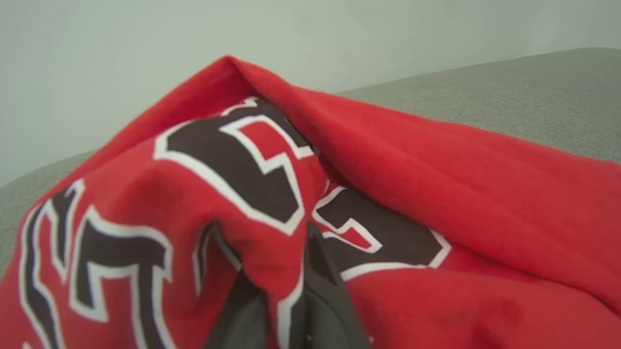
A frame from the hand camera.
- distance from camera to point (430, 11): 452 millimeters.
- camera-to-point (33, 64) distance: 299 millimeters.
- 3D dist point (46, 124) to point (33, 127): 11 millimeters.
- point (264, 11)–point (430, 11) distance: 213 millimeters.
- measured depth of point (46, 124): 327 millimeters.
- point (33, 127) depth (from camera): 322 millimeters.
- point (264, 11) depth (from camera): 367 millimeters.
